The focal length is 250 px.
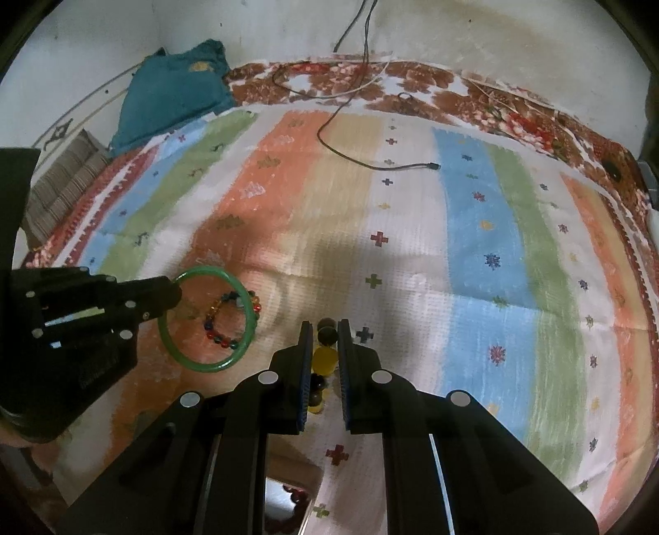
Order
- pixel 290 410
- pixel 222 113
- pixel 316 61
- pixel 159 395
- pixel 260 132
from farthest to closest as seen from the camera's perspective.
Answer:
pixel 316 61 > pixel 222 113 > pixel 260 132 > pixel 159 395 > pixel 290 410

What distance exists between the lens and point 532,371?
18.6cm

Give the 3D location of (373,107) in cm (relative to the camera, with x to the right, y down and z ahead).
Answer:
(10.2, -37.1, 49.0)

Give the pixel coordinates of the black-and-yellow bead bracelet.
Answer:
(323, 358)

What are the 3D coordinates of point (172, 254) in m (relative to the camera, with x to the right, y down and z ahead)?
(-0.203, -0.019, 0.285)

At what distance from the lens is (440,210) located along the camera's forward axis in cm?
30.5

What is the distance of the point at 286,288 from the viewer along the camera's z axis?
0.259m

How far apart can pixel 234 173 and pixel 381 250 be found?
0.873 feet

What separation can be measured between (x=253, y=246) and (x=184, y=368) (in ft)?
0.519

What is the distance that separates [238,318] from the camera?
242 millimetres

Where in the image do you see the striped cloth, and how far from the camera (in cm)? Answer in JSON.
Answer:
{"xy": [466, 231], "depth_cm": 28.4}

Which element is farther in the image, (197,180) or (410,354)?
(197,180)

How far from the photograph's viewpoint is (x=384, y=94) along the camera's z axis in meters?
0.524

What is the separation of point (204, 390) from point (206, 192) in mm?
286

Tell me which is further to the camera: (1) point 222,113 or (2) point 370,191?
(1) point 222,113

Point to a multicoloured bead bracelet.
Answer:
(231, 321)

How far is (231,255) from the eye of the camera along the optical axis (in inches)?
11.17

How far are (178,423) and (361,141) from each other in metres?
0.448

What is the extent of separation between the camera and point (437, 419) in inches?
2.40

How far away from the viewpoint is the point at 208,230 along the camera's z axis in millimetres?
304
